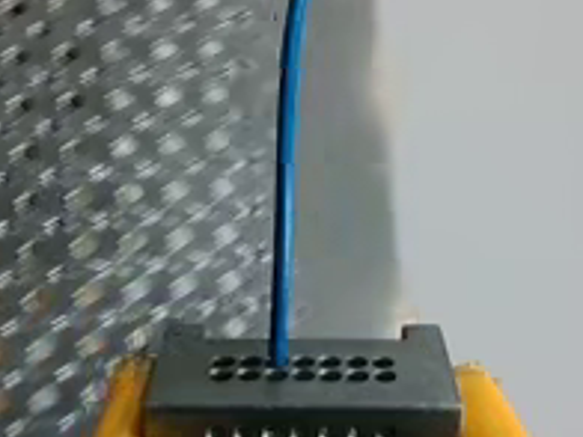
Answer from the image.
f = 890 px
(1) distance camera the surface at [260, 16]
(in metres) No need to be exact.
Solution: ~0.39 metres
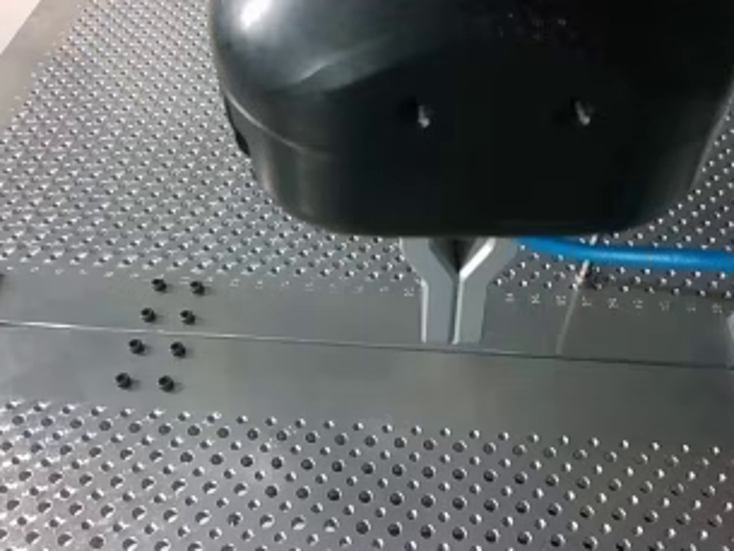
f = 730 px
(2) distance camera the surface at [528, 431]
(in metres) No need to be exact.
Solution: ~0.49 metres
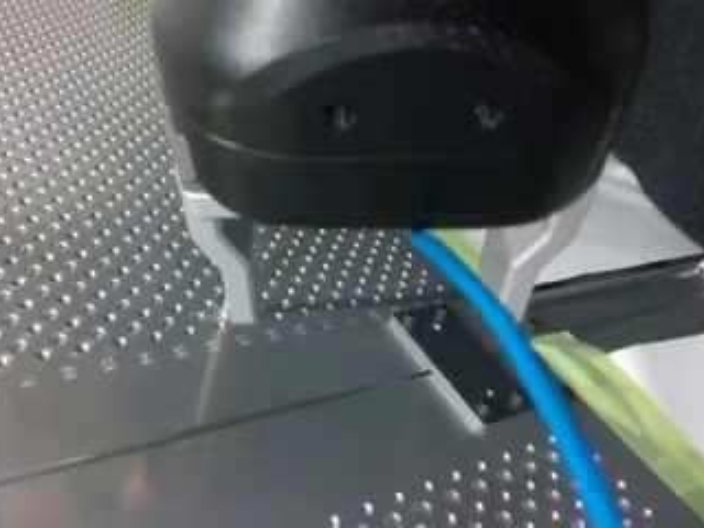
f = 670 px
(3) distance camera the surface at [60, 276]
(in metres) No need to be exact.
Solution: ~0.39 metres
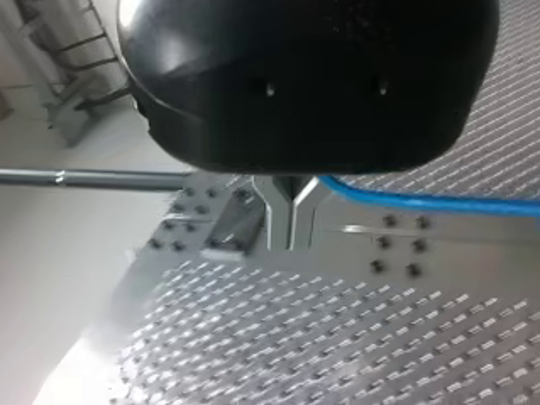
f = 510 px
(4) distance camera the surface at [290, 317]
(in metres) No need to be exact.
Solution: ~0.43 metres
